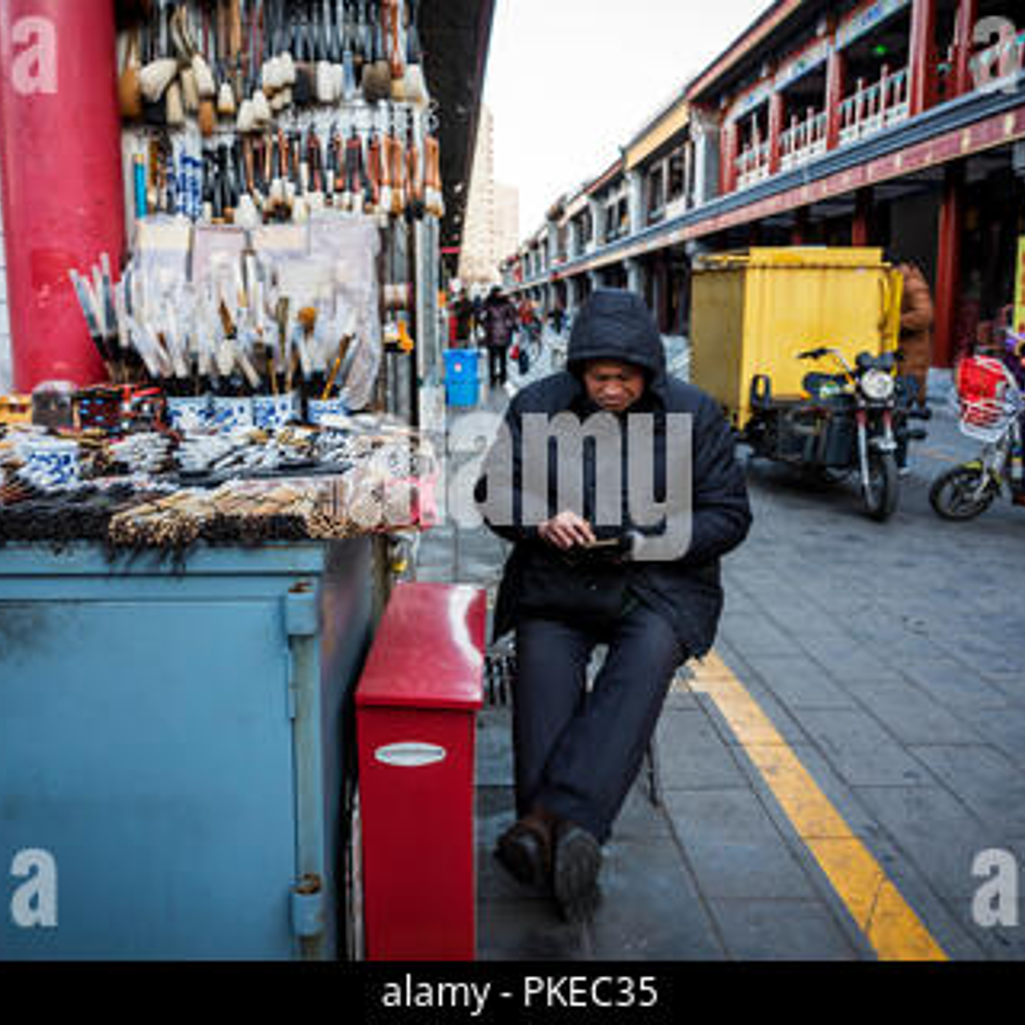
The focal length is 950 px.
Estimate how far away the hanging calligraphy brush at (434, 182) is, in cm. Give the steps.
Edges: (430, 136), (436, 217)
True span across the line of sight ≈ 36.5 cm
Apparent span = √((436 − 430)² + (217 − 136)²) = 81 px
Distance from the camera = focal length × true span ÷ apparent span = 950 × 36.5 ÷ 81 = 428.1 cm
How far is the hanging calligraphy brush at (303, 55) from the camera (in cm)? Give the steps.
Edges: (301, 16), (305, 107)
True span across the line of sight ≈ 35.4 cm
Apparent span = √((305 − 301)² + (107 − 16)²) = 91 px
Distance from the camera = focal length × true span ÷ apparent span = 950 × 35.4 ÷ 91 = 369.6 cm
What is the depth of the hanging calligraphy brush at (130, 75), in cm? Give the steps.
Edges: (127, 31), (129, 121)
True span across the line of sight ≈ 33.6 cm
Apparent span = √((129 − 127)² + (121 − 31)²) = 90 px
Distance from the camera = focal length × true span ÷ apparent span = 950 × 33.6 ÷ 90 = 354.7 cm
